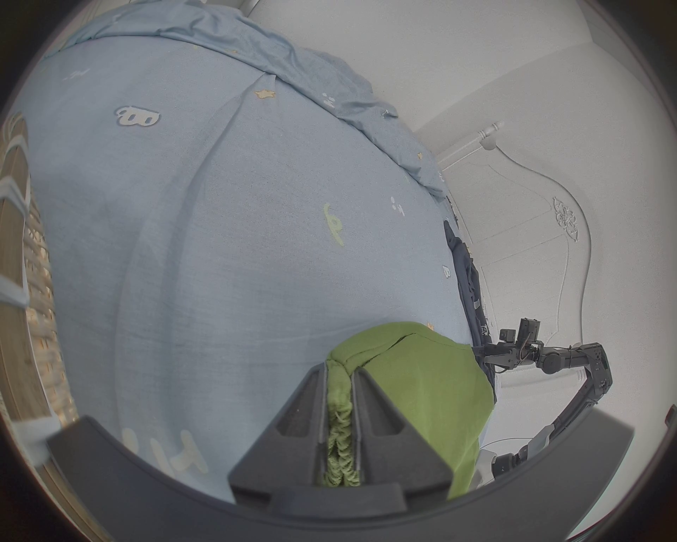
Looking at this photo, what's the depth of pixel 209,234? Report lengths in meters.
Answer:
0.106m
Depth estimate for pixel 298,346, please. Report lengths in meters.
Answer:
0.124m
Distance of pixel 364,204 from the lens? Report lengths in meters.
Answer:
0.254m
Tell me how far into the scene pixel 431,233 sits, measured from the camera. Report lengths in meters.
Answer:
0.449m
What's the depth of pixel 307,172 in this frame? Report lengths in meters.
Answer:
0.196m
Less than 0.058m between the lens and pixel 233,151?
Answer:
No
